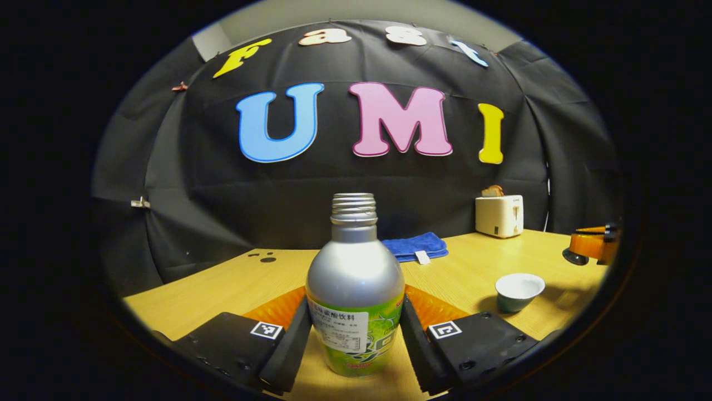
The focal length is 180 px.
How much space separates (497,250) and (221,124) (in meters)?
0.99

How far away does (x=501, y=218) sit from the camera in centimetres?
42.1

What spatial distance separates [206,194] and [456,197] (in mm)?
901

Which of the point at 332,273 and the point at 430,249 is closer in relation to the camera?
the point at 332,273

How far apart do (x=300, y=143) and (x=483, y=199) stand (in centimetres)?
64.2

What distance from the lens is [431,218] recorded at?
1.835 ft

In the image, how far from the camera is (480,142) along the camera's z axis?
0.51 metres

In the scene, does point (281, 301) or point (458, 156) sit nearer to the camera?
point (281, 301)

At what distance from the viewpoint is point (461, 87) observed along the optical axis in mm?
456

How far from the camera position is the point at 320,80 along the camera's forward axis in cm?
44.3

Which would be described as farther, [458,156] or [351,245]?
[458,156]

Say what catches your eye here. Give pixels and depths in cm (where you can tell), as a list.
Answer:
- table (222, 278): 31.0 cm
- water bottle (355, 289)

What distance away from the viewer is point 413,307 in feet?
0.29

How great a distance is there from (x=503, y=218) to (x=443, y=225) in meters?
0.22

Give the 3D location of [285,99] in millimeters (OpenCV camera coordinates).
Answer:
(-226, -376, 448)

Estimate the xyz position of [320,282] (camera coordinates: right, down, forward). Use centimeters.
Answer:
(-1.8, 4.5, 7.9)

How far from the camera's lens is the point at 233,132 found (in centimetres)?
45.2

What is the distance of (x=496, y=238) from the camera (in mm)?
455
